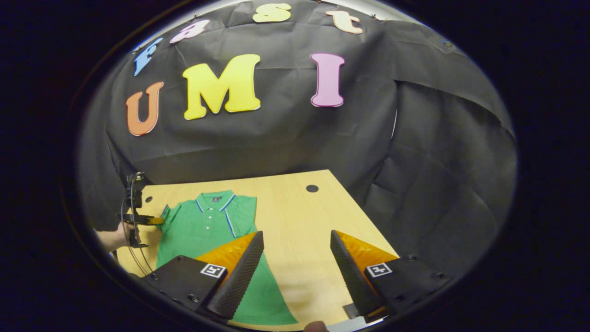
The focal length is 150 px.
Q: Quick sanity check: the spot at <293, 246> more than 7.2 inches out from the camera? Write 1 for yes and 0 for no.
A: 1
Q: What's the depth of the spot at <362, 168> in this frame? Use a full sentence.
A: The scene depth at the spot at <362, 168> is 31.7 inches.
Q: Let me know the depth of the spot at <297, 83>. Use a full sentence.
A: The range from the camera to the spot at <297, 83> is 20.7 inches.
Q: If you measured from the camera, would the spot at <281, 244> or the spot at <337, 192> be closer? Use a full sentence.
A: The nearer to the camera, of the spot at <281, 244> and the spot at <337, 192>, is the spot at <281, 244>.
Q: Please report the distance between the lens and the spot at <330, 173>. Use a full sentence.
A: From the lens, the spot at <330, 173> is about 29.4 inches away.
